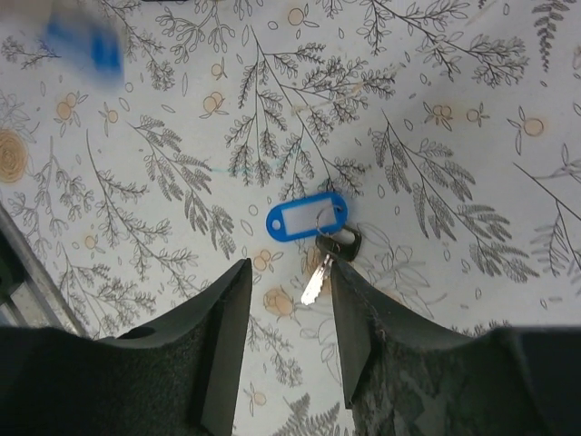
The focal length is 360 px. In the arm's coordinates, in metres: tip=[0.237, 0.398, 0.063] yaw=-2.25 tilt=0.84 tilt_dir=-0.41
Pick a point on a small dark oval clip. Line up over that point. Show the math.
Small dark oval clip: pixel (339, 250)
Where the gripper would land: (321, 248)
Error right in the picture ≈ 0.010 m
Error up in the picture ≈ -0.002 m
Picture right, in the arm's axes = (cos(yaw), sin(yaw)) = (cos(-2.25), sin(-2.25)) = (-0.628, -0.778)
Picture up, in the arm's axes = (-sin(yaw), cos(yaw)) = (0.778, -0.628)
Move = error right * picture right + error up * picture up = 0.010 * (-0.628, -0.778) + (-0.002) * (0.778, -0.628) = (-0.008, -0.007) m
New position = tip + move = (0.237, 0.398) + (-0.008, -0.007) = (0.229, 0.391) m
Distance to move = sqrt((-0.008)^2 + (-0.007)^2) = 0.011 m
Lined up to begin with (within 0.02 m)? 0.011 < 0.02, so yes
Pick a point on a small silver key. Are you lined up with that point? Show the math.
Small silver key: pixel (311, 292)
Where the gripper would land: (321, 248)
Error right in the picture ≈ -0.006 m
Error up in the picture ≈ -0.027 m
Picture right, in the arm's axes = (cos(yaw), sin(yaw)) = (cos(-2.25), sin(-2.25)) = (-0.628, -0.778)
Picture up, in the arm's axes = (-sin(yaw), cos(yaw)) = (0.778, -0.628)
Move = error right * picture right + error up * picture up = -0.006 * (-0.628, -0.778) + (-0.027) * (0.778, -0.628) = (-0.017, 0.022) m
New position = tip + move = (0.237, 0.398) + (-0.017, 0.022) = (0.220, 0.420) m
Distance to move = sqrt((-0.017)^2 + 0.022^2) = 0.028 m
Lined up (within 0.02 m)? 0.028 >= 0.02, so no
